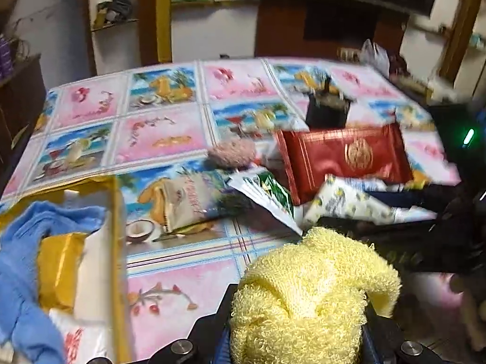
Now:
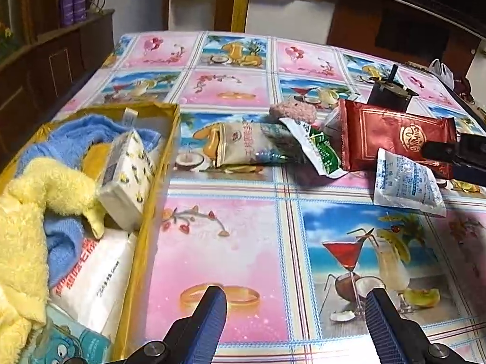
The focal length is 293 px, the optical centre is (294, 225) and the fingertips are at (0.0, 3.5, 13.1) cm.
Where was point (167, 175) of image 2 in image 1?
[123, 253]
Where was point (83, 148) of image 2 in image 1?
[35, 247]
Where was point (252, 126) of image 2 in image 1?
[193, 179]
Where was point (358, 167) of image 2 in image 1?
[308, 198]
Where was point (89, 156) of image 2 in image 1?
[43, 254]
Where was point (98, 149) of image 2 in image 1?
[49, 243]
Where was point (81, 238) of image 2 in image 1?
[61, 342]
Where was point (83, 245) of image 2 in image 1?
[66, 344]
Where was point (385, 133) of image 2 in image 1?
[329, 157]
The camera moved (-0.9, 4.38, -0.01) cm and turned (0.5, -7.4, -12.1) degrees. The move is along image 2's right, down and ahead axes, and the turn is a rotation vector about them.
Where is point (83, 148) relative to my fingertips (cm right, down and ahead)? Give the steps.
Match in image 1: (35, 247)
Lens distortion: too large to triangulate
Estimated depth: about 20.2 cm
Right of the camera: about -18.6 cm
Down from the camera: about -6.8 cm
Offset = (right, down, depth) - fingertips = (-18.6, -6.8, 20.2) - (0.0, 3.5, 13.1) = (-18.6, -10.3, 7.1) cm
Is that point where the fingertips would close? no
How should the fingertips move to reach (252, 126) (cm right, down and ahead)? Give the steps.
Match in image 1: (193, 179)
Lens distortion: small
Without the rotation = (193, 179) rotated by (-0.5, 7.4, 12.1) degrees = (245, 168)
Shift in y = 168 - 126 = 42 px
Pixels from centre = 168 - 225 = -57 px
Depth = (focal length * move down - pixels from centre * move ahead) / shift = (293 * 4.38 - (-57) * (-0.01)) / 42 = (1283.34 - 0.57) / 42 = 1282.77 / 42 = 30.5 cm
Right of the camera: about -4.7 cm
Down from the camera: about -10.8 cm
Offset = (right, down, depth) - fingertips = (-4.7, -10.8, 30.5) - (0.0, 3.5, 13.1) = (-4.7, -14.3, 17.4) cm
Is that point where the fingertips would close? no
